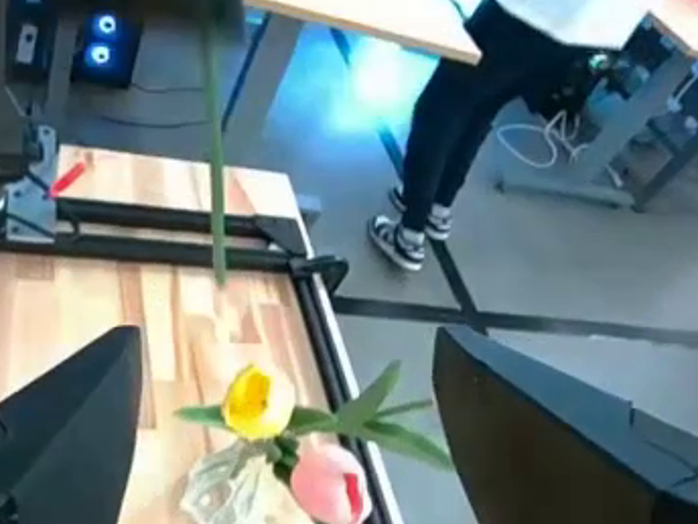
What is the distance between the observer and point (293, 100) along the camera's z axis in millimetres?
2757

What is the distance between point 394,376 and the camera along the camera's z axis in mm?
413

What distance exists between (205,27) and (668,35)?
2.64m

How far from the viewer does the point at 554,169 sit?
10.789ft

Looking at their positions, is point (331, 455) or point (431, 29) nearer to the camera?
point (331, 455)

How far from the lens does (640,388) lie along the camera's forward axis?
2.44 m

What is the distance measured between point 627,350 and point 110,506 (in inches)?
106.35

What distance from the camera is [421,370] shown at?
202.1cm

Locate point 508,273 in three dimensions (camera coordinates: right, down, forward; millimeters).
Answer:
(576, 39, 2577)

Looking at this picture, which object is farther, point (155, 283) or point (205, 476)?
point (155, 283)

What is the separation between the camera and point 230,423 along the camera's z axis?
0.993 feet

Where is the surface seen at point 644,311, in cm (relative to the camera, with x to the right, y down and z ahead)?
(113.2, 19.1, 279.1)

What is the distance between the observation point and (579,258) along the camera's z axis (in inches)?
112.99

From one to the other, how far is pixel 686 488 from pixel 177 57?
2745 millimetres

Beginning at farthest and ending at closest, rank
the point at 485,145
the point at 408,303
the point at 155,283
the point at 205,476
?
1. the point at 485,145
2. the point at 408,303
3. the point at 155,283
4. the point at 205,476

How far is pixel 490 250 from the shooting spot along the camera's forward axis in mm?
2621

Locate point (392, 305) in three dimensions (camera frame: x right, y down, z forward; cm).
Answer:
(13.0, 13.8, 217.1)

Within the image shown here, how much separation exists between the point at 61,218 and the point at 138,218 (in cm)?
8.7

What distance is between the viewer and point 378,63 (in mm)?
3328

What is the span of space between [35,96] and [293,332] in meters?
1.48

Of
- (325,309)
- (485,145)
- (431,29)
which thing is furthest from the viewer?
(485,145)

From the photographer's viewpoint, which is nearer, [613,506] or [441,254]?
[613,506]

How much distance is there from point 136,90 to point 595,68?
235.8 cm
